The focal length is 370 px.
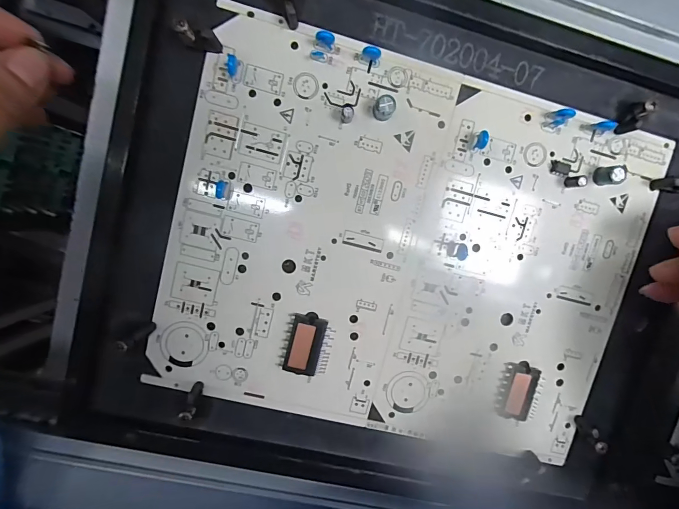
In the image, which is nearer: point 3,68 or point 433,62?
point 3,68

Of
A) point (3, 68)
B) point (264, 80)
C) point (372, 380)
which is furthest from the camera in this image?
point (372, 380)

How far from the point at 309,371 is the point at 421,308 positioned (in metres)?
0.073

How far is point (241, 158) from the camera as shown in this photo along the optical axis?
195mm

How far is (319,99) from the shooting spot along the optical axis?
19.3 cm

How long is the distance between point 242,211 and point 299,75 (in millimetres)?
77

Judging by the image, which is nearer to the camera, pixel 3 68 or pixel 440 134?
pixel 3 68

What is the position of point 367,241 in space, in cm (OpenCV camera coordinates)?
(1.5, -0.7, 20.5)

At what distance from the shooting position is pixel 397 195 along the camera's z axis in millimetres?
203

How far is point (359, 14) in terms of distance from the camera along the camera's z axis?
190mm

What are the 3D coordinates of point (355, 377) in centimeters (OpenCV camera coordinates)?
(1.0, 7.2, 21.5)

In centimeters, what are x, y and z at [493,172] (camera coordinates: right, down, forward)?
(8.6, -4.6, 20.4)

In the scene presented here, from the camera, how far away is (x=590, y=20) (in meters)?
0.191

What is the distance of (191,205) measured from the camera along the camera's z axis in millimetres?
197

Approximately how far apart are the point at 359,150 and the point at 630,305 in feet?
0.612

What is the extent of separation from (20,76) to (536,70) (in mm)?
238

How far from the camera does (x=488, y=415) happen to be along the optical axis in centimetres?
22.1

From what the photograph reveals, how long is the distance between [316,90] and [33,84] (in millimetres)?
119

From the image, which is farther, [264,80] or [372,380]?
[372,380]

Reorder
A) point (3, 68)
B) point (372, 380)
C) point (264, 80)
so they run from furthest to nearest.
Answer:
point (372, 380) → point (264, 80) → point (3, 68)

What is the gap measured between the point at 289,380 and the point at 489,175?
16.3cm

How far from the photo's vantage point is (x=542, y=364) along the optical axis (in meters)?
0.221

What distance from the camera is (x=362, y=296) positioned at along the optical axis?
0.209m
